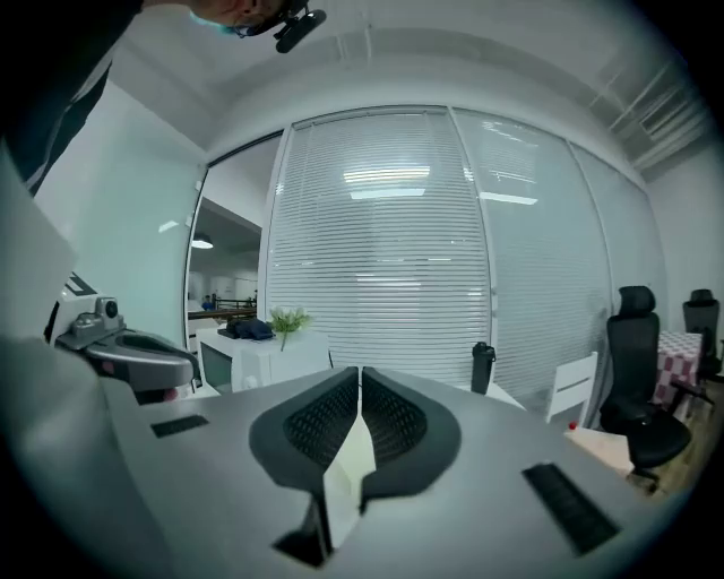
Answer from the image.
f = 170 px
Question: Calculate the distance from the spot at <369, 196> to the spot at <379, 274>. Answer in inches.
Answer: 15.7

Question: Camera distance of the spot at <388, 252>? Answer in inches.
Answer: 29.6

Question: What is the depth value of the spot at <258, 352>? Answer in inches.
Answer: 14.8

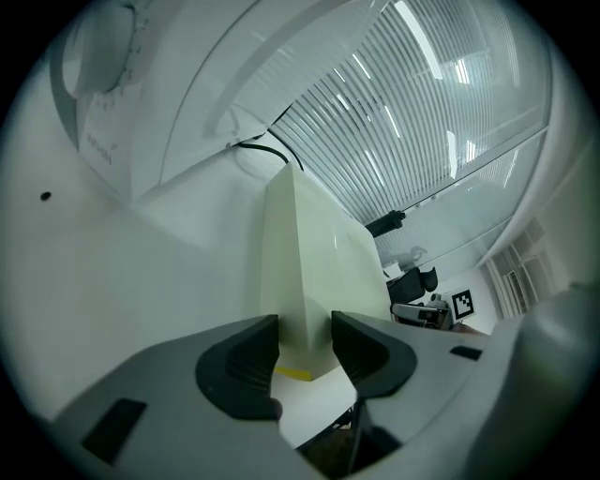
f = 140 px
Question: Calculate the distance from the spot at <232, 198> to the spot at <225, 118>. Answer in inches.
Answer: 3.6

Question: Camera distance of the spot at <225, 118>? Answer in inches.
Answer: 3.5

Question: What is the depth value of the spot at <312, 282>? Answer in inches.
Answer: 4.4

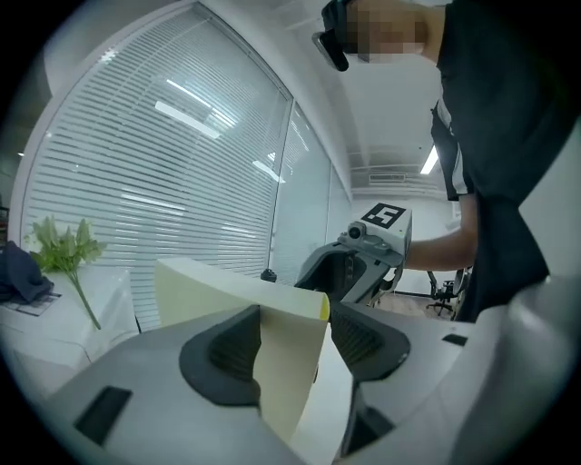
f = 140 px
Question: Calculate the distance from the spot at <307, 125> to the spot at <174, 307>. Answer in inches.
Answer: 60.9

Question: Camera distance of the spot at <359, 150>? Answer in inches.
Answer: 87.3

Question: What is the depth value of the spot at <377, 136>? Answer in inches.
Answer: 71.8

